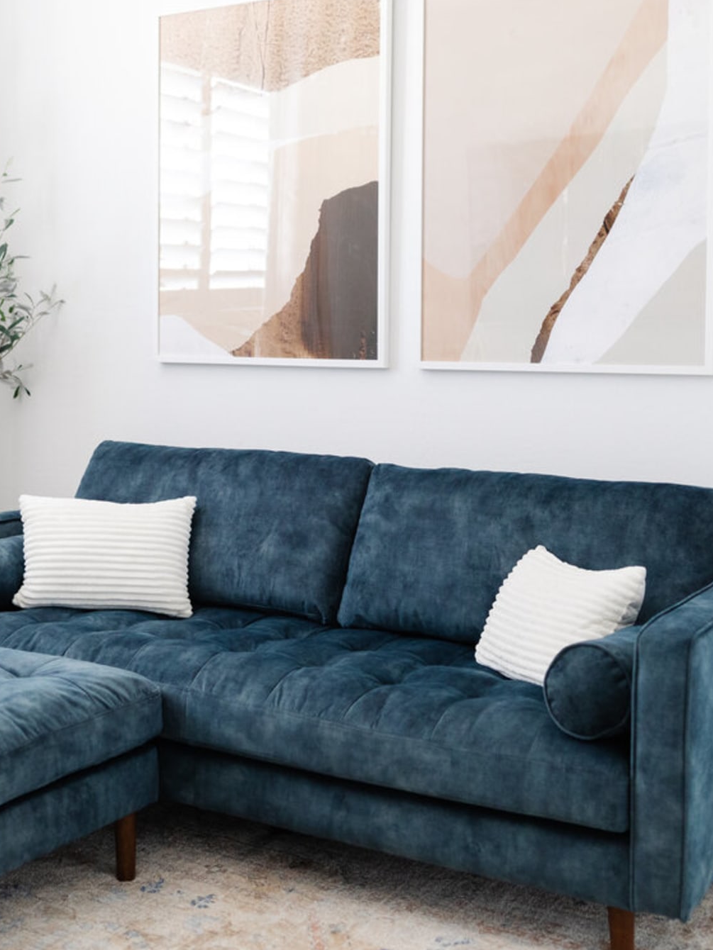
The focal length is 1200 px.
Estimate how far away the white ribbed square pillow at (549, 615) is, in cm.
253.3
